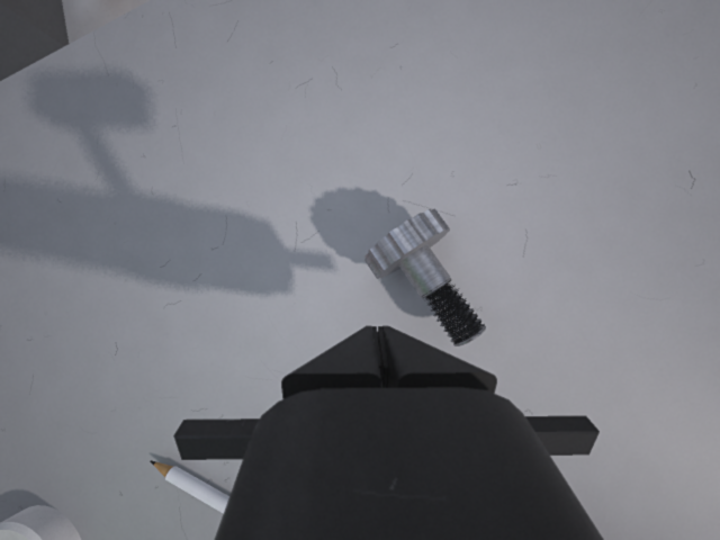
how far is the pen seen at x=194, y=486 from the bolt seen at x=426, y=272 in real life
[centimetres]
Roughly 21.1 centimetres.
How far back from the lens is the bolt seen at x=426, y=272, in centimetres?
Roughly 15.0 centimetres.
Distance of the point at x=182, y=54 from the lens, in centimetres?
Roughly 23.3 centimetres.
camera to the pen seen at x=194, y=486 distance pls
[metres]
Roughly 0.197 metres.
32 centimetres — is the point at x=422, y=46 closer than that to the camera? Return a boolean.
True
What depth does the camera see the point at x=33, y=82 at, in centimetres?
Roughly 26.4 centimetres.
